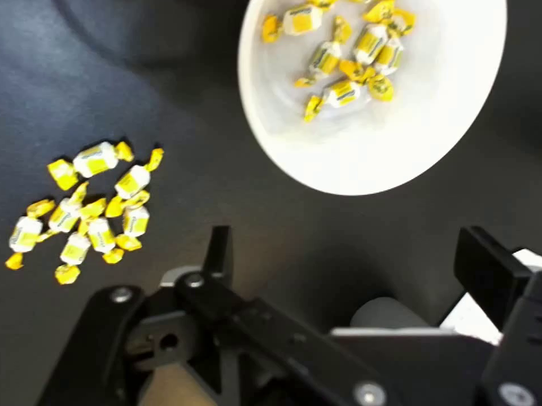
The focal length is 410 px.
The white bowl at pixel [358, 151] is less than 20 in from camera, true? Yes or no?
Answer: yes
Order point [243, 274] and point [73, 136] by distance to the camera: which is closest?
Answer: Point [73, 136].
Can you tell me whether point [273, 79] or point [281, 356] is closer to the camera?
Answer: I'd say point [281, 356].
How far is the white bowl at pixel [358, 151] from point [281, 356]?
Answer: Straight line: 9.2 in.
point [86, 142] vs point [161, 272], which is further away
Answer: Point [161, 272] lies farther out.
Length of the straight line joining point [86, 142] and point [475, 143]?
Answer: They're about 13.0 in apart.
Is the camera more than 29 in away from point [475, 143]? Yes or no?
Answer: no
